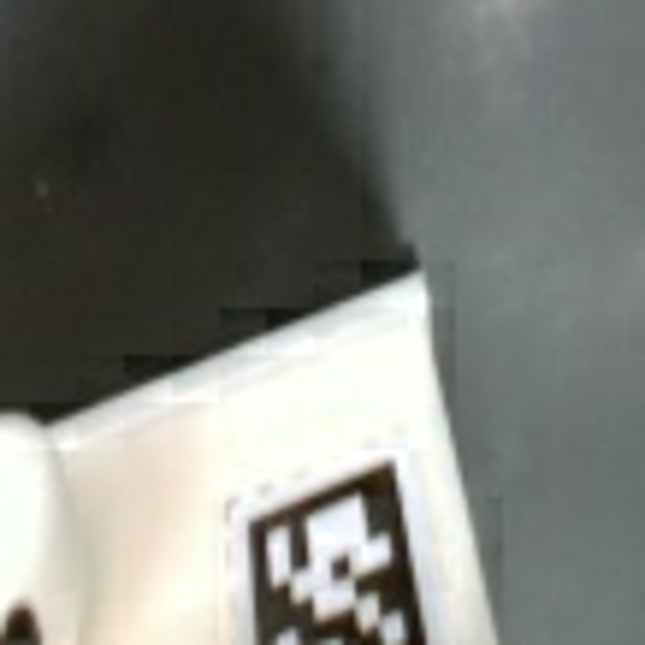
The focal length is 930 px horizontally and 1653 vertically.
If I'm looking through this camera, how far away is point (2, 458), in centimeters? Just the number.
11.9

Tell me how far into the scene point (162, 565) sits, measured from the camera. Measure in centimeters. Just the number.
12.6

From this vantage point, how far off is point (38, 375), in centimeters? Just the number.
13.8

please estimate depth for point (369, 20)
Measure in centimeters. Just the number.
12.6

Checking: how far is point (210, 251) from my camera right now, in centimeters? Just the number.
13.5

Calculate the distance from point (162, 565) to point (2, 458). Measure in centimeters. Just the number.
2.1

